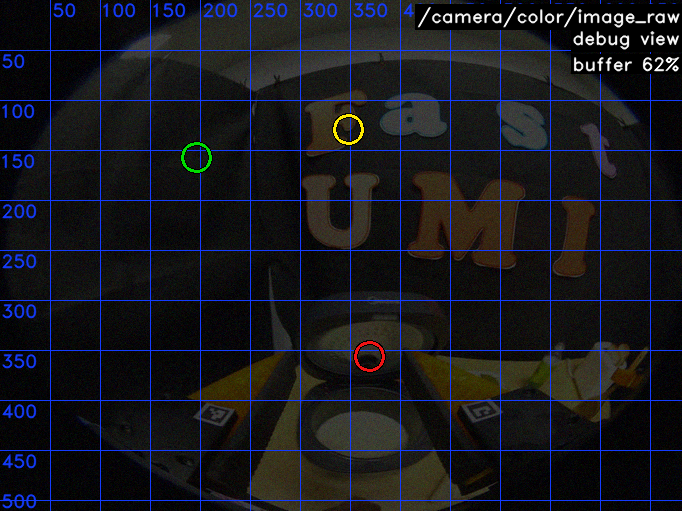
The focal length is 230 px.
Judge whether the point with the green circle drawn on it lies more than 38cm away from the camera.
yes
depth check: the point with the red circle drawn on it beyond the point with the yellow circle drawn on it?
no
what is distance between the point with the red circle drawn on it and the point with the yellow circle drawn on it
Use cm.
85.2cm
